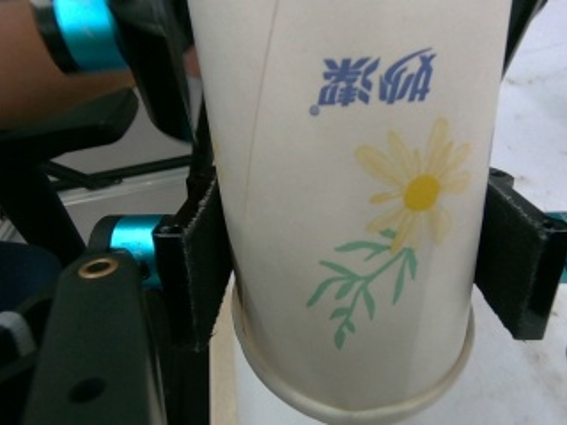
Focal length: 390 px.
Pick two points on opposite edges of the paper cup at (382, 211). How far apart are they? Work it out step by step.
Real size ≈ 5.5 cm
Edge pixels: (225, 211), (481, 211)
Apparent size = 481 - 225 = 256 px
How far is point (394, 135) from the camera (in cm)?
6.7
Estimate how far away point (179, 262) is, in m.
0.079
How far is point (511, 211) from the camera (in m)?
0.089
